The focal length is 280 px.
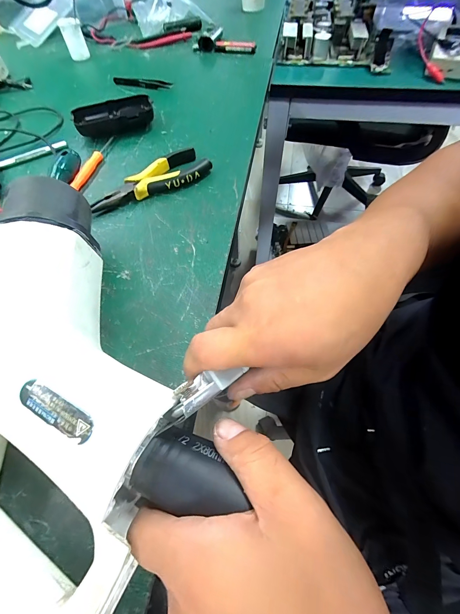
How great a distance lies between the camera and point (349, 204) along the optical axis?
145.3 centimetres

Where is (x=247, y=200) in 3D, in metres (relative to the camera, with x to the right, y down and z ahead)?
(0.091, -0.554, 1.446)

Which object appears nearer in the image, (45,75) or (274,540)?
(274,540)

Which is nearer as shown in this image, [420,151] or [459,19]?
[459,19]

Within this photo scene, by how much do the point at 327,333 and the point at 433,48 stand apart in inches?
25.12

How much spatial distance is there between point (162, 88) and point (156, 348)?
1.545 feet

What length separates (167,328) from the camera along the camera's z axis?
0.234 m

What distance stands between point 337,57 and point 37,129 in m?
0.533

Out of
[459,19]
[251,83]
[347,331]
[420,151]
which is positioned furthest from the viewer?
[420,151]

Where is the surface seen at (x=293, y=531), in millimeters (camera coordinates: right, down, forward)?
(25, 89, 111)

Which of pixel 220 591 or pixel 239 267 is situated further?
pixel 239 267

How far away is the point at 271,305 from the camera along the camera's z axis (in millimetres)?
143

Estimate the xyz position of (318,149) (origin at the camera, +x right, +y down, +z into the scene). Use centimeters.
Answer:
(35.5, -62.7, 111.4)

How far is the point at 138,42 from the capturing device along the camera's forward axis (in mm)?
575

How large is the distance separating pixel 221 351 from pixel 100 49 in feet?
2.485

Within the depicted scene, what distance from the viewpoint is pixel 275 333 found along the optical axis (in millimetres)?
135

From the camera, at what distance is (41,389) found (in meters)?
0.145

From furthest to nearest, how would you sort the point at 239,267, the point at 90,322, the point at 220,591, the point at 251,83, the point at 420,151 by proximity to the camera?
the point at 239,267 → the point at 420,151 → the point at 251,83 → the point at 90,322 → the point at 220,591

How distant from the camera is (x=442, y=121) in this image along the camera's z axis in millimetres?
504

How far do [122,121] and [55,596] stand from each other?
0.473 metres

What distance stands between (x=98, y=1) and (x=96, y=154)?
0.602 metres

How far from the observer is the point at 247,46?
1.723ft

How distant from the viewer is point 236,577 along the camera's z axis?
0.335 ft
